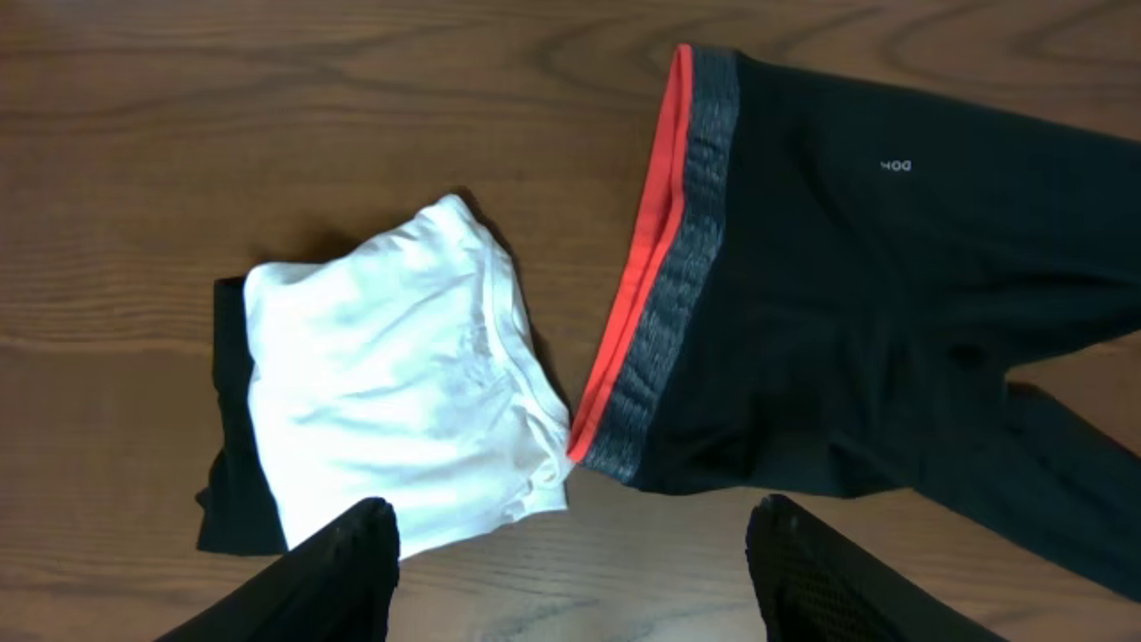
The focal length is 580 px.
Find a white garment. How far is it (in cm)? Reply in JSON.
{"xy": [410, 411], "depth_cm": 38.4}
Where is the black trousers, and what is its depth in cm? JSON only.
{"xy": [885, 252], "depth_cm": 44.2}
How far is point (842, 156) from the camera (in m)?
0.455
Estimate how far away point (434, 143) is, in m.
0.491
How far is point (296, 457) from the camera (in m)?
0.365
